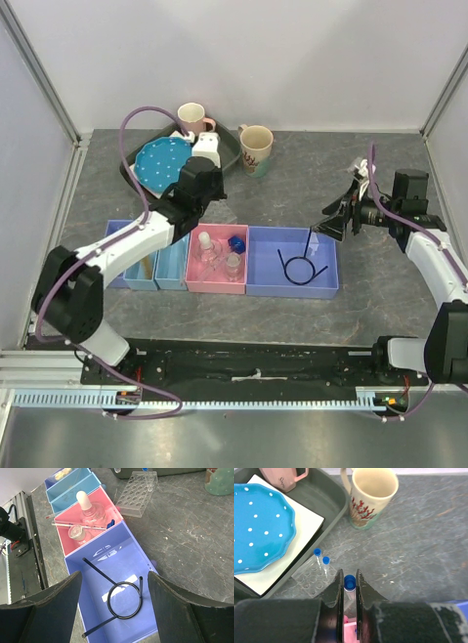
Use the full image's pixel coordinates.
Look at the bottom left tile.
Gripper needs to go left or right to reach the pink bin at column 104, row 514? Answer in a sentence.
Measured against the claw, the pink bin at column 104, row 514 lies left.
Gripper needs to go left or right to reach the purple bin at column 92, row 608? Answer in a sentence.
Measured against the claw, the purple bin at column 92, row 608 lies left.
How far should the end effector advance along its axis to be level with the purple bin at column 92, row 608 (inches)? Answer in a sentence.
Depth-wise, along the approach, the purple bin at column 92, row 608 lies in front of the fingers by 1.5 in.
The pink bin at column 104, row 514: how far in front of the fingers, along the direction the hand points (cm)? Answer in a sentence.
In the pointing direction, the distance still to close between the jaws and the pink bin at column 104, row 514 is 26.8 cm.
